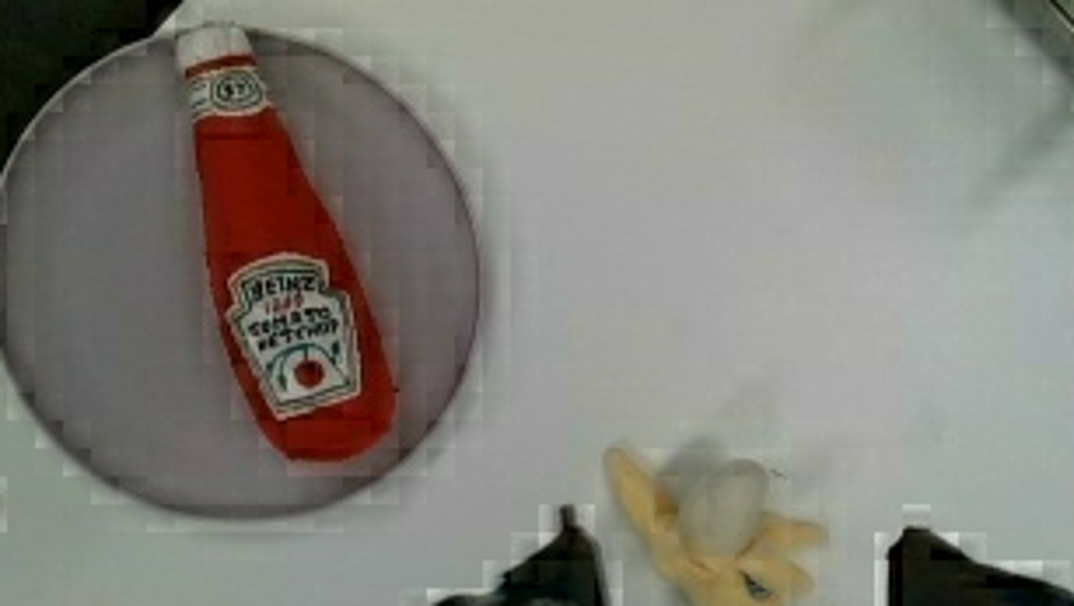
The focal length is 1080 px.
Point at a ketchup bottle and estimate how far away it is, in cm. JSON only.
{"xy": [299, 331], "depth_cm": 50.1}
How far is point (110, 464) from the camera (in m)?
0.530
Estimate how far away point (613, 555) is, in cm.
55.2
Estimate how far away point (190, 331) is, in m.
0.534
